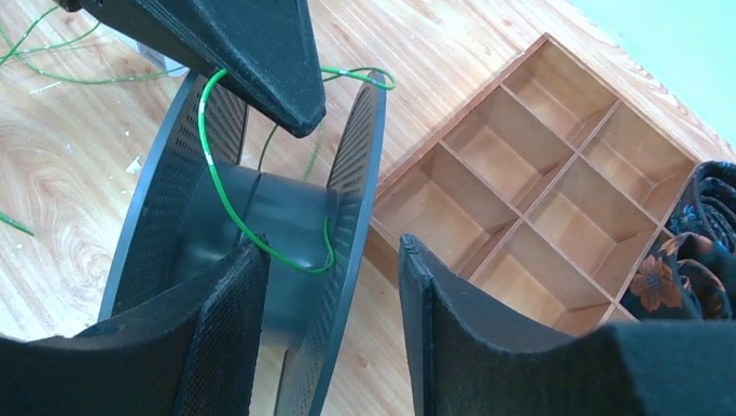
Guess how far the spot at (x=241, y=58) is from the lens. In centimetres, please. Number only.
11.7
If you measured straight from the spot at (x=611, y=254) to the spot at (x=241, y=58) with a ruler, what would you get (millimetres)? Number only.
373
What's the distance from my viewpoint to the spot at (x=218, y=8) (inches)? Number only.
4.5
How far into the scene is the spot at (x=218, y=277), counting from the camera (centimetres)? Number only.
10.4
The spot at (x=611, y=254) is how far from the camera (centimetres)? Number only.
39.6
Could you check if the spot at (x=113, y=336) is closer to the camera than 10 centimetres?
yes
